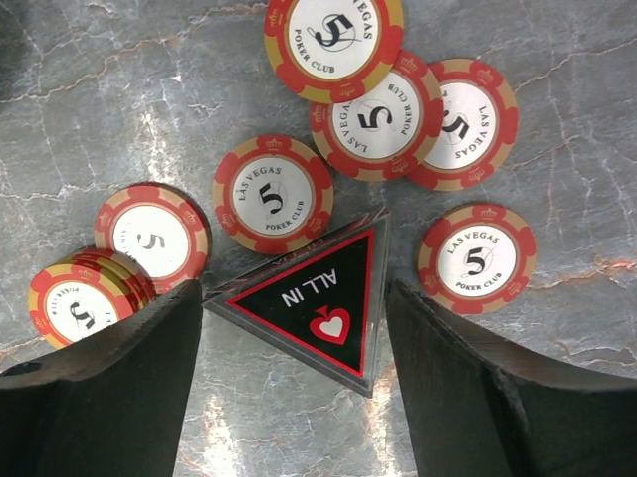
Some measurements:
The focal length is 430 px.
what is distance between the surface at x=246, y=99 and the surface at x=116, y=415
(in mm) 96
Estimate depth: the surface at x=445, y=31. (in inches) 5.1
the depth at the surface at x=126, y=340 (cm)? 8.9
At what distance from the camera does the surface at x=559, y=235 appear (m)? 0.148
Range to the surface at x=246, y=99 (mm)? 134
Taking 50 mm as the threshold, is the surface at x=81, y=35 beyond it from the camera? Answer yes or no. yes
